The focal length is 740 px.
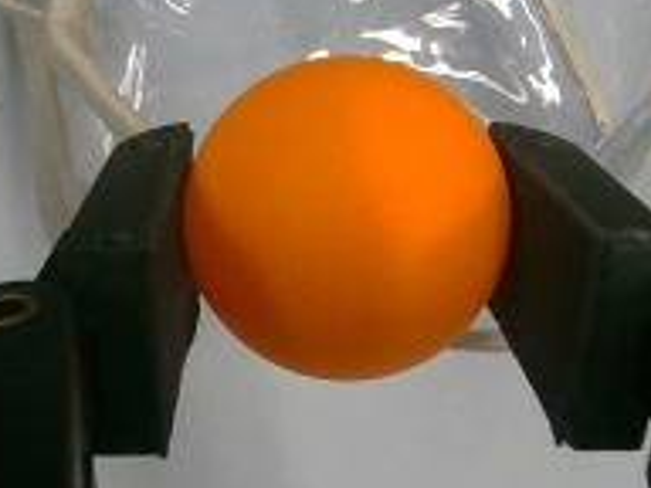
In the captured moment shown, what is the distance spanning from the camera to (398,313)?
3.53 inches

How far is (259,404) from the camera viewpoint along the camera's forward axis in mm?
318

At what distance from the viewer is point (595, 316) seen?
0.080 meters

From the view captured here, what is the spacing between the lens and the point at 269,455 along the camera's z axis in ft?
1.031

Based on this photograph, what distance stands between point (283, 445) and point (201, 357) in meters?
0.051

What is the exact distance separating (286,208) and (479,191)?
0.025m

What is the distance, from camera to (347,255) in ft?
0.287

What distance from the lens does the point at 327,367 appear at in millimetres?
96

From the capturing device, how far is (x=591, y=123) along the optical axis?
0.339 m

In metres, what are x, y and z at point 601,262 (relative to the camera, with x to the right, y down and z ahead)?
(0.028, 0.002, 0.077)

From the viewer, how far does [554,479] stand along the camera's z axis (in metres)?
0.314

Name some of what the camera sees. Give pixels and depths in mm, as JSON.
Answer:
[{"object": "orange ball", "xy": [344, 215], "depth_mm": 87}]

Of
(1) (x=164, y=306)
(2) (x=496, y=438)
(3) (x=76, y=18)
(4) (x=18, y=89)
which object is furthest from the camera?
(4) (x=18, y=89)

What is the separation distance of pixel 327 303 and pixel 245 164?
0.020m

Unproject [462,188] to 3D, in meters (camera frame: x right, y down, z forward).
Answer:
(0.017, -0.007, 0.092)

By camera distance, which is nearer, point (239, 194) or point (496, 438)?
point (239, 194)

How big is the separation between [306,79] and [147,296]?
0.038m

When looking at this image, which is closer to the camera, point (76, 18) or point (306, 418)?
point (76, 18)
